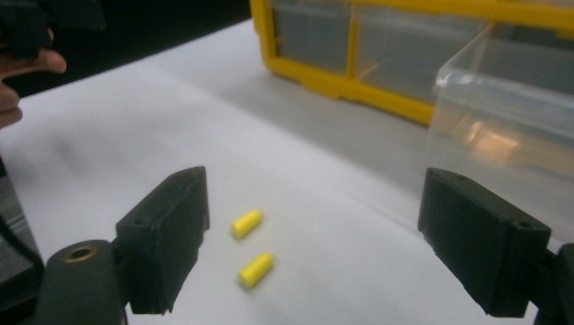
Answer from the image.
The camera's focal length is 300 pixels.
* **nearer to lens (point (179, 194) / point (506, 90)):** point (179, 194)
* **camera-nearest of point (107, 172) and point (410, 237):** point (410, 237)
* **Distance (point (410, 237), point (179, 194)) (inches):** 7.1
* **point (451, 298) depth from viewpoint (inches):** 6.9
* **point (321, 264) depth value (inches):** 7.8
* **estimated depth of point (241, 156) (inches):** 11.3
